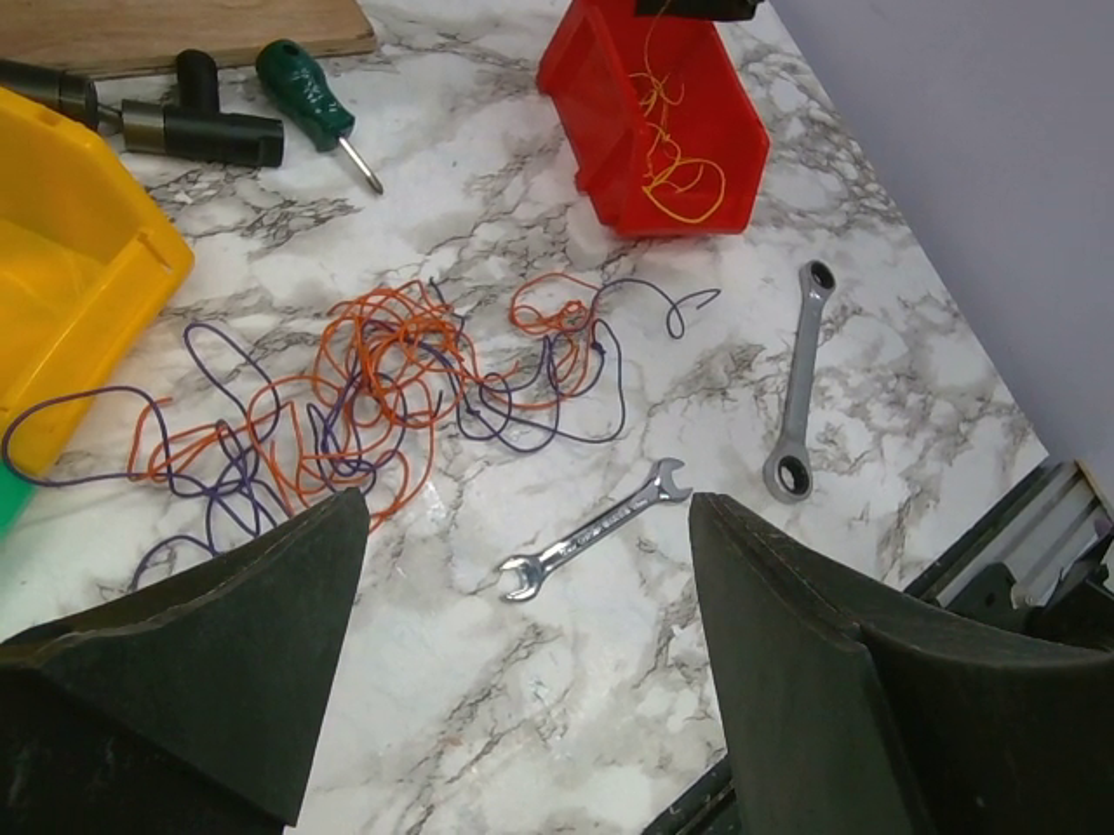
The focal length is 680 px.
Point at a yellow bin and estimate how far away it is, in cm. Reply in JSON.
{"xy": [129, 251], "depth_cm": 28.7}
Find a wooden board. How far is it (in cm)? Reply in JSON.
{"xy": [107, 39], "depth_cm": 35.2}
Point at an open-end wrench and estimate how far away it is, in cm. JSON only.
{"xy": [535, 566], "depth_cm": 37.0}
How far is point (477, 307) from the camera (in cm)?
41.5
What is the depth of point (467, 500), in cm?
36.7
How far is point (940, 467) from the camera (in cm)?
57.3
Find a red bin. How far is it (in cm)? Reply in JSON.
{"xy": [632, 126], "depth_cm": 42.7}
